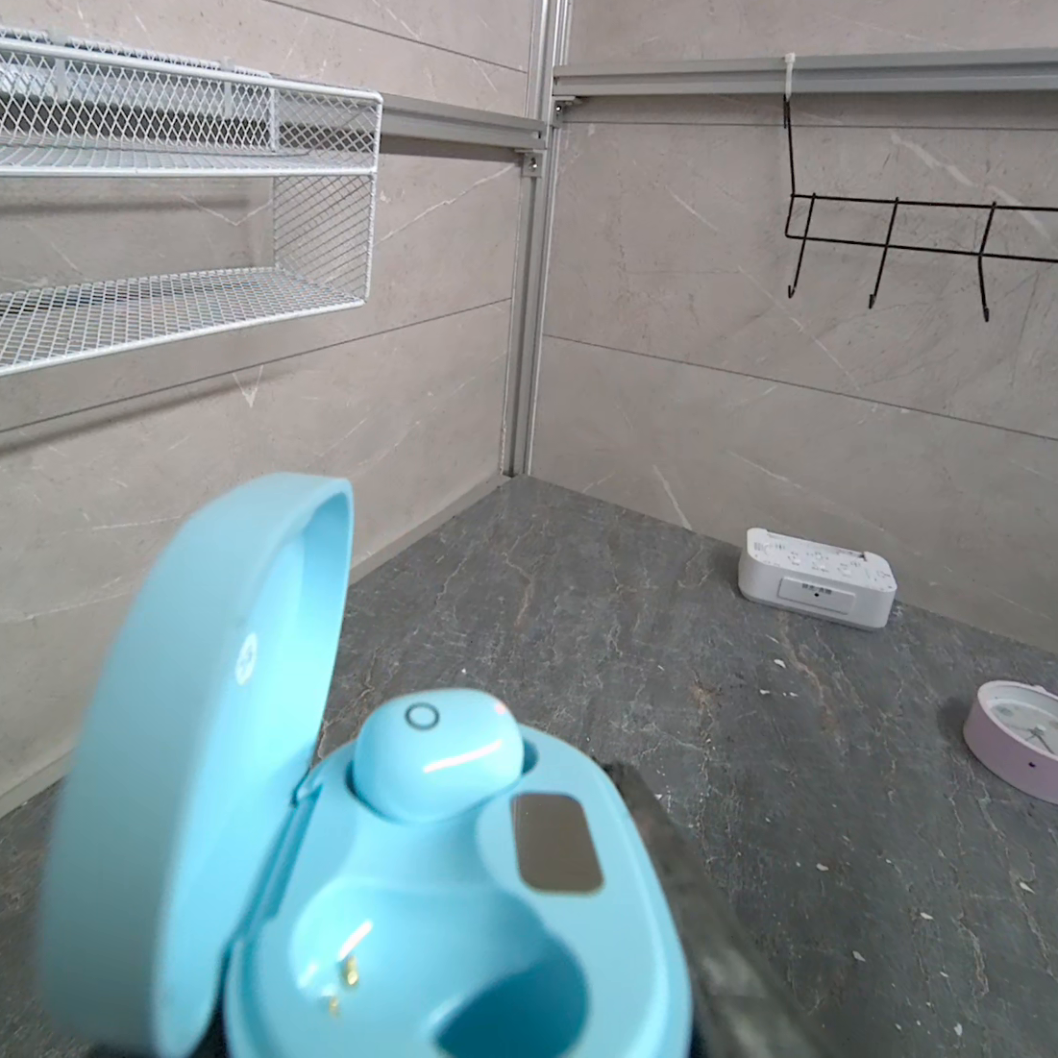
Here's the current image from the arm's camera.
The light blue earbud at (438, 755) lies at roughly 7.9 centimetres from the camera.
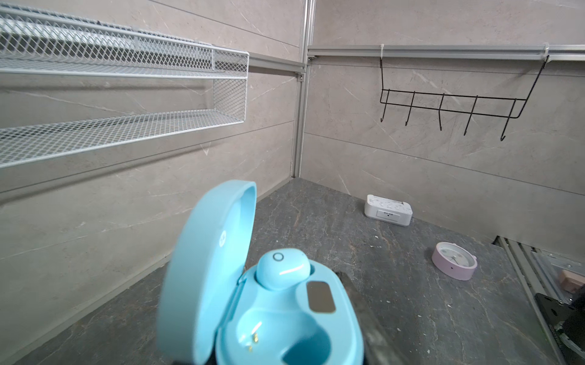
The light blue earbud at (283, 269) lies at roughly 8.2 centimetres from the camera.
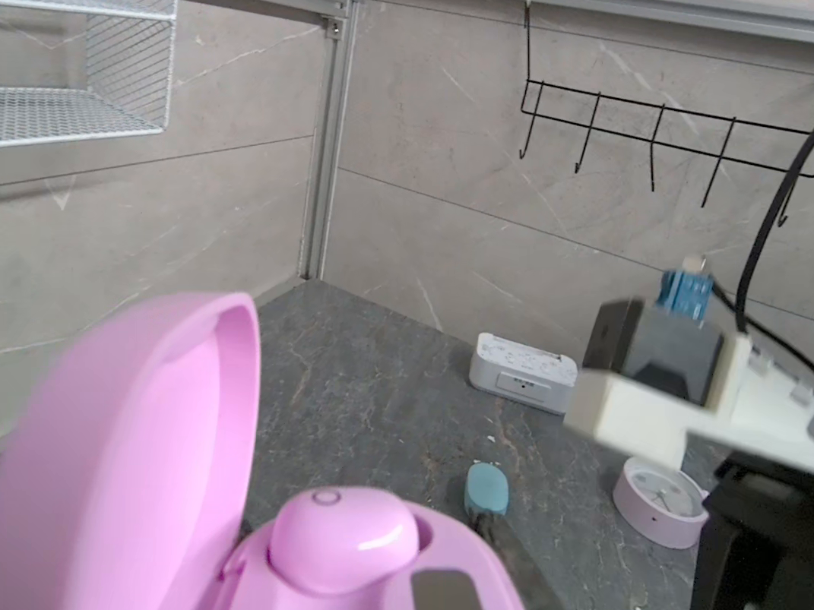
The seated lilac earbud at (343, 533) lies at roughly 7.1 centimetres from the camera.
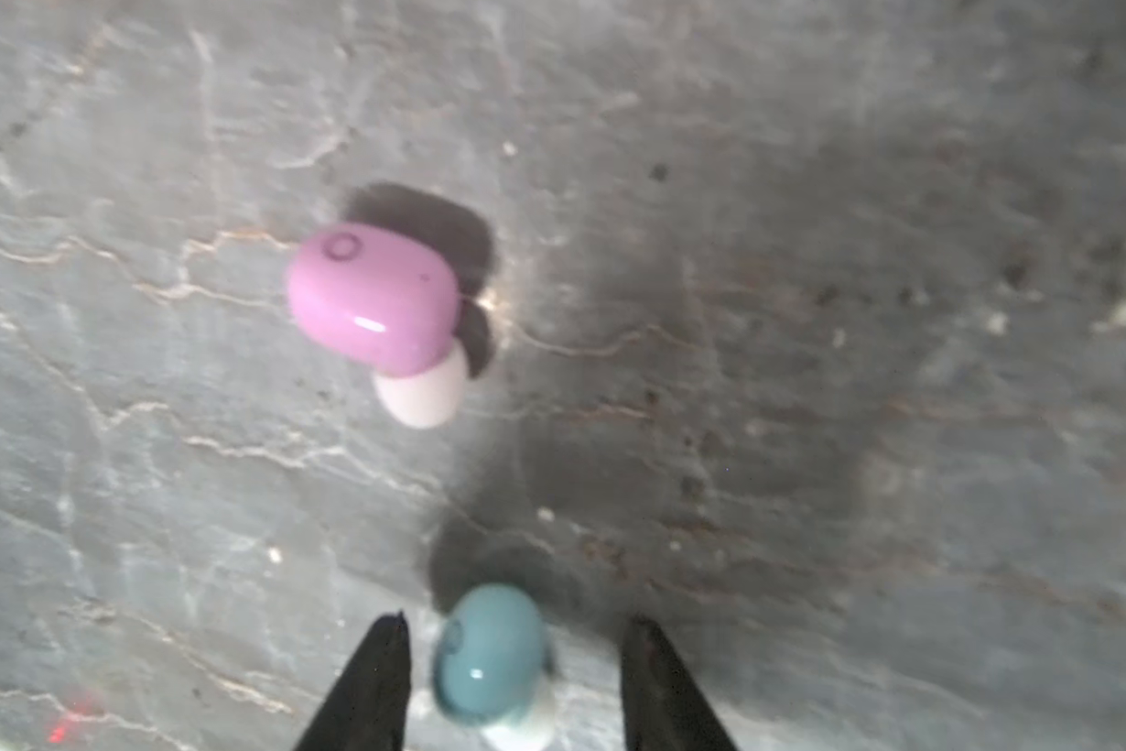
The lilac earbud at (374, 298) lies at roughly 7.1 centimetres from the camera.
